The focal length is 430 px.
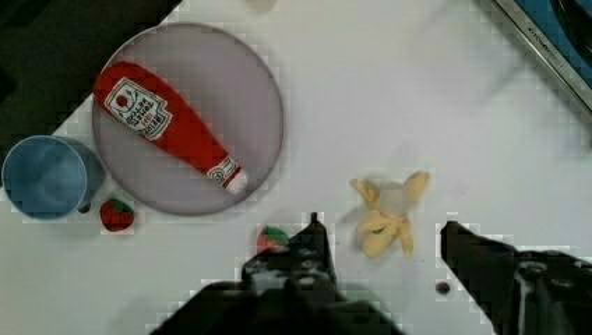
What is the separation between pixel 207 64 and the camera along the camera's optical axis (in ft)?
1.869

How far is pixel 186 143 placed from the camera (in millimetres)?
527

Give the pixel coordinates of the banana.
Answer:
(390, 212)

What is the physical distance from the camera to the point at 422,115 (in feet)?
1.937

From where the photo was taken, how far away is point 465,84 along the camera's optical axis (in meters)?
0.592

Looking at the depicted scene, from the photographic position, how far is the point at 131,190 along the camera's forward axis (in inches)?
21.80

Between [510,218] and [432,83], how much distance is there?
21.4 cm

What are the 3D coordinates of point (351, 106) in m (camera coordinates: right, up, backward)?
(0.066, 0.077, -0.588)

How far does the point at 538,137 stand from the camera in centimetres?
59.5

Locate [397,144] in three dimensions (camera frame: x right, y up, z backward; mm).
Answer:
(129, 25, -588)

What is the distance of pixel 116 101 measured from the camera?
51.2 centimetres

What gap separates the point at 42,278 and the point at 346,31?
0.525 metres

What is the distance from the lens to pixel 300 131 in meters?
0.583

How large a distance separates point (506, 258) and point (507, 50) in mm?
537

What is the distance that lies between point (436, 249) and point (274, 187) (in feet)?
0.773
